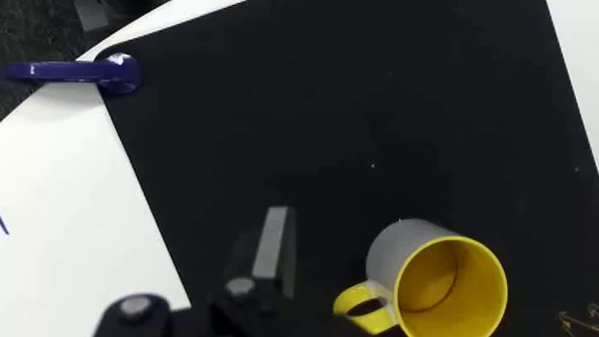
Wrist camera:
Compute the depth of the surface at (1,250) in camera coordinates. Measure in meters.
About 0.448 m.
Find the depth of the surface at (123,136). Measure in meters.
About 0.450 m.
Range to the surface at (212,315) in meters?
About 0.115 m.
Compute the norm of the vector from the surface at (1,250) to the surface at (432,216). Measure in meters.
About 0.341 m.
For this image, determine the depth of the surface at (432,216). Measure in meters.
About 0.485 m.
What is the depth value of the surface at (210,239) in meters?
About 0.465 m.
Let me know the depth of the surface at (288,171). Measure in meters.
About 0.467 m.
